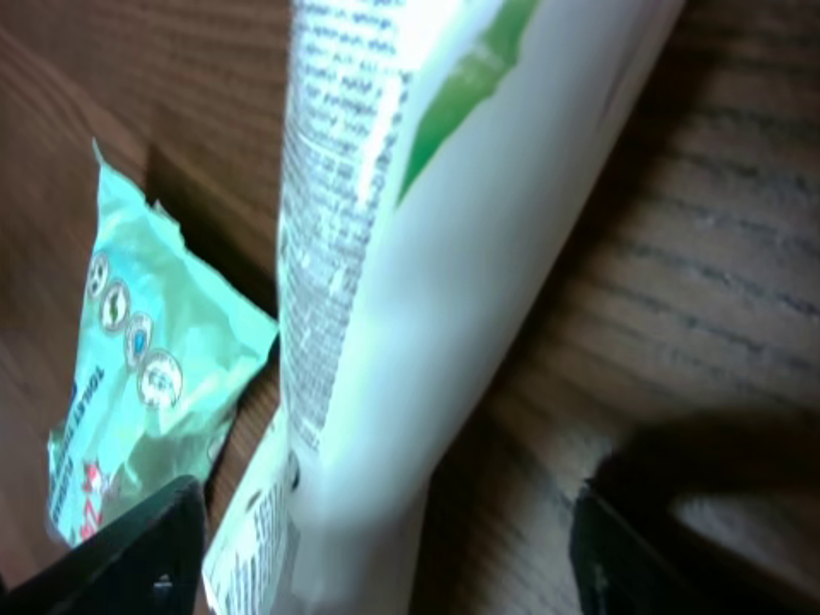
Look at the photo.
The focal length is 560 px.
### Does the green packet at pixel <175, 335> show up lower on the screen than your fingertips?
No.

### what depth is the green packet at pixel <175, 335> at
About 13 centimeters.

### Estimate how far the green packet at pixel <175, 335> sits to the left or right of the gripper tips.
Looks like 5 centimeters to the left.

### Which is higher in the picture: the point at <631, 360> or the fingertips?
The point at <631, 360> is higher in the picture.

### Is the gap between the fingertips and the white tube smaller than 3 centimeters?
No

